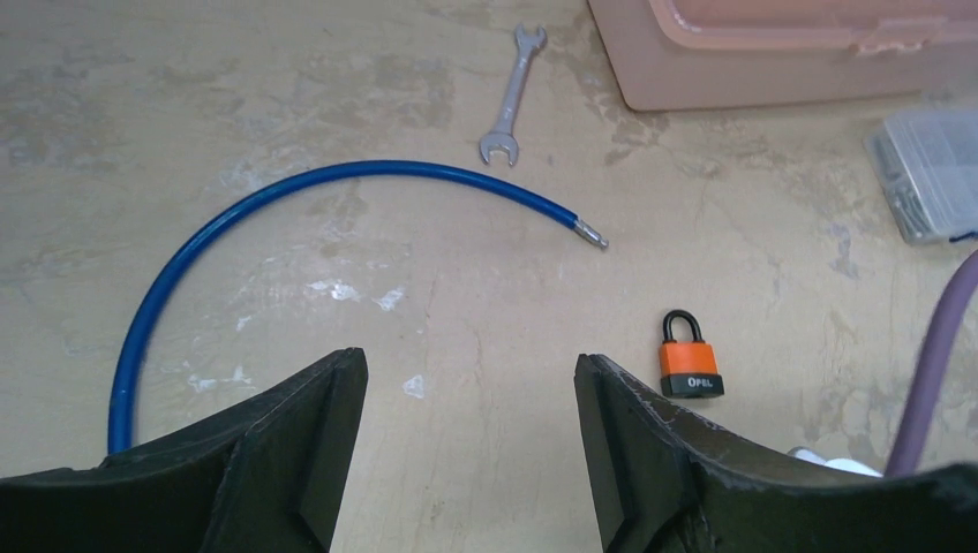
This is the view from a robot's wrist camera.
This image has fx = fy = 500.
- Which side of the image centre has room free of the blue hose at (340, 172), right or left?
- right
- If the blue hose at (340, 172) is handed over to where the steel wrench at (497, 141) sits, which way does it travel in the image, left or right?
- right
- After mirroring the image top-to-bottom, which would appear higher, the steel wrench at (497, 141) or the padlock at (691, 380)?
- the padlock
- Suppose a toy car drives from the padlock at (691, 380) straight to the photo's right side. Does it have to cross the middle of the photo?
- no
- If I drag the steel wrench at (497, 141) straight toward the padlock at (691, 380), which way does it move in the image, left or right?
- right
